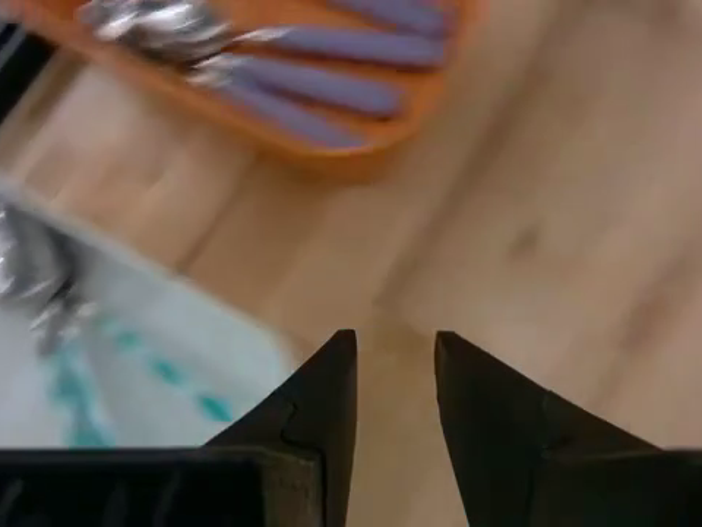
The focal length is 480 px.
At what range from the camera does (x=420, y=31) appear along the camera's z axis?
245mm

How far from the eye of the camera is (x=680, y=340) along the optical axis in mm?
223

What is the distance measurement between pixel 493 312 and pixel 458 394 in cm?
15.2

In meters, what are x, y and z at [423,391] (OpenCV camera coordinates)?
(0.035, 0.062, 0.227)

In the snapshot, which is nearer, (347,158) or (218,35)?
(347,158)

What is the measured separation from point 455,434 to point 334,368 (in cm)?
2.8

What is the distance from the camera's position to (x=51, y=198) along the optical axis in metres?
0.252

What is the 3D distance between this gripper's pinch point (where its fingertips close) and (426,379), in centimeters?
12.7

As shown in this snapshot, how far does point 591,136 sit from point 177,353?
0.233 m

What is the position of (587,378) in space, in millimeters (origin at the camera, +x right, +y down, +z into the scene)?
(112, 55, 223)

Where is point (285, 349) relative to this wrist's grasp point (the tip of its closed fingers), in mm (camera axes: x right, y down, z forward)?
(-43, 22, 123)

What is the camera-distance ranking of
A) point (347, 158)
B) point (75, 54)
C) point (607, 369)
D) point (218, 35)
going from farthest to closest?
1. point (75, 54)
2. point (218, 35)
3. point (607, 369)
4. point (347, 158)

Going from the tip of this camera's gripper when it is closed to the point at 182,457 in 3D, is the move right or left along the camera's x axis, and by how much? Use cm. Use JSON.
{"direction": "left", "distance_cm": 2.3}

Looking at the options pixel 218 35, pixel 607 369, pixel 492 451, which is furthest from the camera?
pixel 218 35

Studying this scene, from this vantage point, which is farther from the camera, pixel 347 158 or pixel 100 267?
pixel 100 267

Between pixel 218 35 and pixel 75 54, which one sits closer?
pixel 218 35

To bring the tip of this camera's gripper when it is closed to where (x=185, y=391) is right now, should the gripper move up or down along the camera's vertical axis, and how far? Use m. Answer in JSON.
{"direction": "down", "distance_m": 0.040}

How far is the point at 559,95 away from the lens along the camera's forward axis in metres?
0.244

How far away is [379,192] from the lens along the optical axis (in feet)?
0.795

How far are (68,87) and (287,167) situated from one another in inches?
5.24

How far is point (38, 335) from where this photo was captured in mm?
234

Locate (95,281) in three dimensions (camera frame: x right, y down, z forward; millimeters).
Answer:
(-127, 9, 235)

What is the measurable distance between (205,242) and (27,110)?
129 millimetres

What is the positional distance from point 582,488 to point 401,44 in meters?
0.234

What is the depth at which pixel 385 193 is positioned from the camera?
0.794ft

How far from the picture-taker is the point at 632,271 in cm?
22.9

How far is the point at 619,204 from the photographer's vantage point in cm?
23.4
